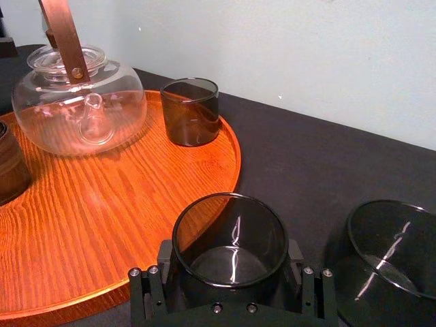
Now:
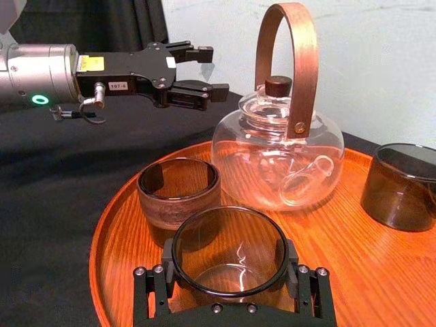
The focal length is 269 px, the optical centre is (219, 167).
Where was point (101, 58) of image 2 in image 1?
out of view
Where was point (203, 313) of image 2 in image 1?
on the gripper
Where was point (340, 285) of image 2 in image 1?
[132, 196]
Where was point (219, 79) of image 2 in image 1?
hidden
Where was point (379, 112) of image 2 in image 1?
[197, 58]
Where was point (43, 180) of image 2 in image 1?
out of view
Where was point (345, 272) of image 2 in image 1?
[139, 186]
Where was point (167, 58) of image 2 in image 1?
out of view
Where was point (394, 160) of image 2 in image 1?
[184, 93]
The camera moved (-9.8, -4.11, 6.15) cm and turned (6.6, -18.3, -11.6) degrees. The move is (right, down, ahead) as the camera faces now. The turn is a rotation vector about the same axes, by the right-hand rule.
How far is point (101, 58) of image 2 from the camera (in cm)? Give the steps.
Match in image 1: out of view, so can't triangulate
Estimated depth ~ 27.8 cm
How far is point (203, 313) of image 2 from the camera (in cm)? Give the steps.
Match in image 1: it moves with the camera, so can't triangulate
Estimated depth ~ 12.0 cm
